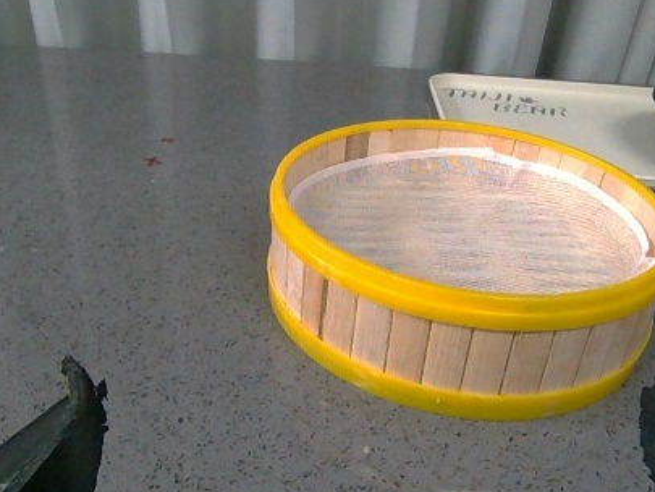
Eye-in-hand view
Where along the depth axis is the steamer basket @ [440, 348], counting from the camera? [cm]
Answer:
28 centimetres
Left of the end effector or right of it, where's the steamer basket?
Answer:
right
